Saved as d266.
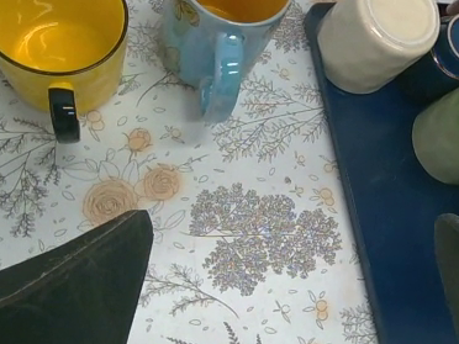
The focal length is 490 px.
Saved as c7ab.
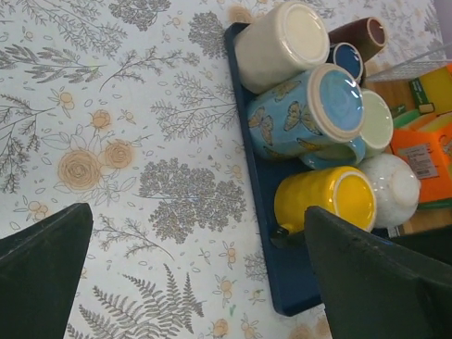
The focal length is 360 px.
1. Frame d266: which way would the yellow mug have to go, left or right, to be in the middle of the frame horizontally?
Right
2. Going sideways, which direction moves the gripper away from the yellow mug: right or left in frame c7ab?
Left
